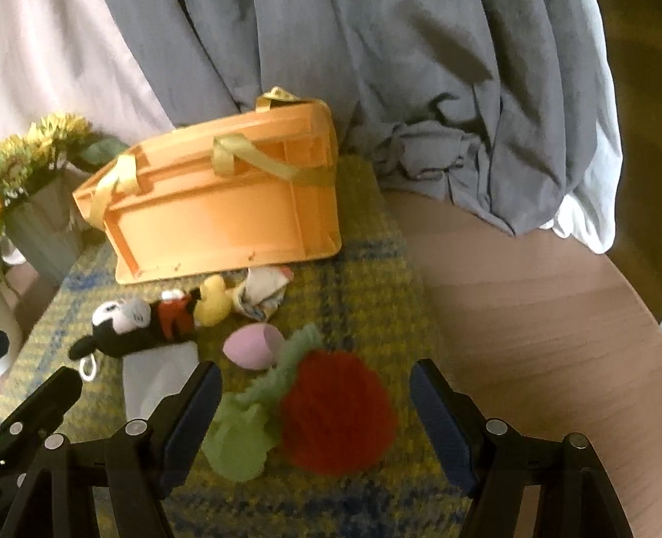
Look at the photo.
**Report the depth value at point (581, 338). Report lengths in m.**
0.232 m

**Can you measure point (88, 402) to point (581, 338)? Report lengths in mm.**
488 mm

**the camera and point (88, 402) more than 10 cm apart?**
yes

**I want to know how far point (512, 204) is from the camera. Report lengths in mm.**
359 mm

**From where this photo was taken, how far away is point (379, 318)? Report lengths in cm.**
27.5 cm

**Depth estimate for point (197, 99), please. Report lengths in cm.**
38.6 cm

